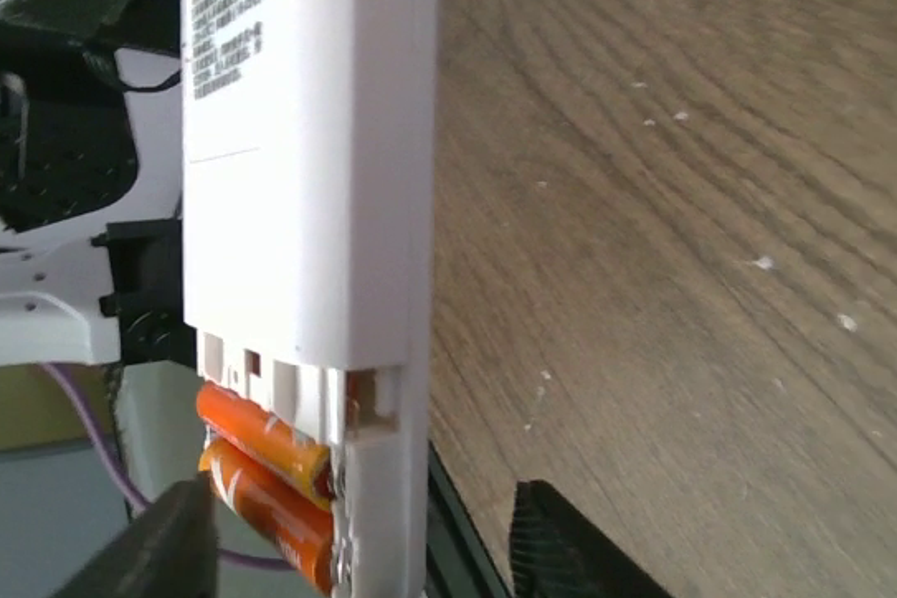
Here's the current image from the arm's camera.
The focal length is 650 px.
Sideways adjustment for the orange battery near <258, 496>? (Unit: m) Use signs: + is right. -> -0.019
